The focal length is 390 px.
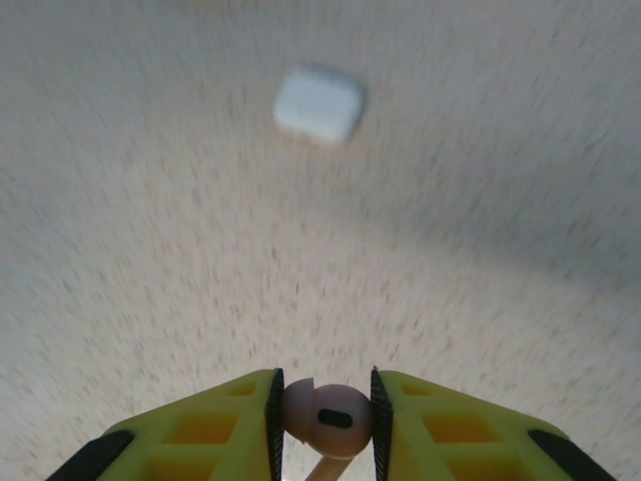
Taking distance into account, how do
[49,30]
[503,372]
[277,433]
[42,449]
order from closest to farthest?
[277,433]
[503,372]
[42,449]
[49,30]

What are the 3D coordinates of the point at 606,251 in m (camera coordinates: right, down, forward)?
(0.179, 0.004, 0.244)

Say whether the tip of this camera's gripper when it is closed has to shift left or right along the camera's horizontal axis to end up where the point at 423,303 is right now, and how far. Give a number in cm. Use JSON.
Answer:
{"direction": "right", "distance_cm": 6.4}

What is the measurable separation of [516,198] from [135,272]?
266 mm

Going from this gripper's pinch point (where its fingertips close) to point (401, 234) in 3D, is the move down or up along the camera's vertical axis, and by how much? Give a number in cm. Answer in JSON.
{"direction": "up", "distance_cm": 4.1}

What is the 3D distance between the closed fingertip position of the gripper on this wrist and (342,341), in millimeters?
163

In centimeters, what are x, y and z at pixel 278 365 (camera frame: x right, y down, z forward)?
(-2.8, 7.9, 25.5)

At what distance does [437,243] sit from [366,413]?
7.40 inches

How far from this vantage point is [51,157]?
0.303 metres

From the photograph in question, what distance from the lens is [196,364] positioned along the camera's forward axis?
0.262 meters

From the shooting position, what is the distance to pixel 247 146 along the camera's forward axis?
0.285 m

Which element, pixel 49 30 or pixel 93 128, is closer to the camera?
pixel 93 128

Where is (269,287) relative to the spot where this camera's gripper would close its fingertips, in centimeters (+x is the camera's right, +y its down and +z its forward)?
(-3.6, -0.6, 17.2)

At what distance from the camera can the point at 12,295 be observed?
28.6 cm

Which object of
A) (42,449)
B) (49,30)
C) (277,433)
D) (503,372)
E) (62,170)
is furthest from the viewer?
(49,30)

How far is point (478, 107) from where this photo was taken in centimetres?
27.0

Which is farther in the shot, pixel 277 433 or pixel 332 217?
pixel 332 217

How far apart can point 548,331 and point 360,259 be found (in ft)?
0.408

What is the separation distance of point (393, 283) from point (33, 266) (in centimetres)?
26.3

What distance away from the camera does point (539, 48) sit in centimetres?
27.2

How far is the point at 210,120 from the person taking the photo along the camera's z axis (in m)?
0.292

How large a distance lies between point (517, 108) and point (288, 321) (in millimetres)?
212

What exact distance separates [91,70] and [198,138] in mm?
115

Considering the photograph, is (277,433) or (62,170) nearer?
(277,433)

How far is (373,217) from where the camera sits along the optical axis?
0.870ft

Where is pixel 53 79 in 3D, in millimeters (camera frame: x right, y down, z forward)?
(-218, -134, 316)

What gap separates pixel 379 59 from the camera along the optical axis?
0.935 feet
